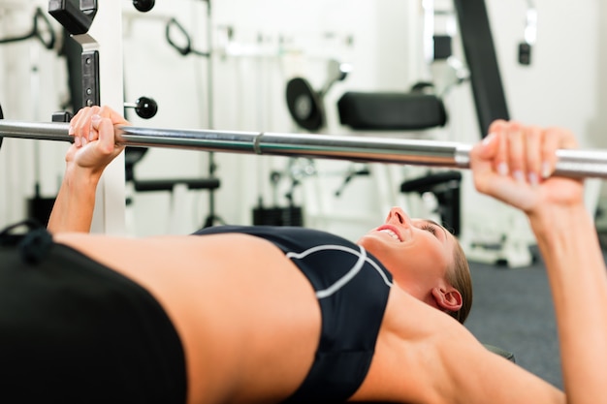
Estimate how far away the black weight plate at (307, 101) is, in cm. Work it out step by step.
Edges: (296, 77), (311, 131)
Physical size ~ 34.5 cm
Apparent size = sqrt((311 - 296)**2 + (131 - 77)**2) = 56 px
Focal length ~ 700 px
Distance from the camera = focal length * physical size / apparent size = 700 * 34.5 / 56 = 431.2 cm
